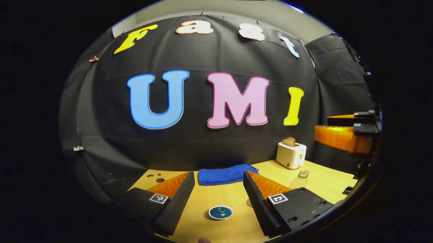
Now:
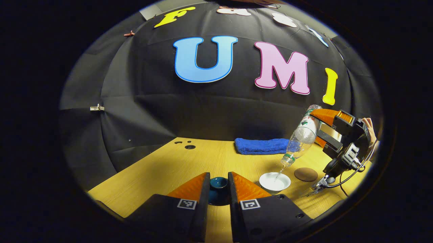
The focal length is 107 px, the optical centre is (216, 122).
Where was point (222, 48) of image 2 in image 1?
[172, 88]
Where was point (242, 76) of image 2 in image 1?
[196, 116]
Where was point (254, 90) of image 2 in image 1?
[208, 130]
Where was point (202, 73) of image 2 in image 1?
[156, 119]
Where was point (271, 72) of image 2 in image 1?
[224, 109]
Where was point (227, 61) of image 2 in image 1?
[178, 104]
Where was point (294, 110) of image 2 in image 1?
[251, 140]
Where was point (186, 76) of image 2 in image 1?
[143, 122]
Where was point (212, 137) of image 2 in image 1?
[178, 169]
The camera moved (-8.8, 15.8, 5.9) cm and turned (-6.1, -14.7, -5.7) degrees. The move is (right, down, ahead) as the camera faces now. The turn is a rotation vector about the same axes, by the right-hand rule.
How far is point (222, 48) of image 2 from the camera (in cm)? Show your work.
In image 1: (172, 88)
Lens distortion: too large to triangulate
Estimated depth ~ 39.0 cm
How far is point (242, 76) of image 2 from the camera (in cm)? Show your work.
In image 1: (196, 116)
Lens distortion: too large to triangulate
Estimated depth ~ 44.1 cm
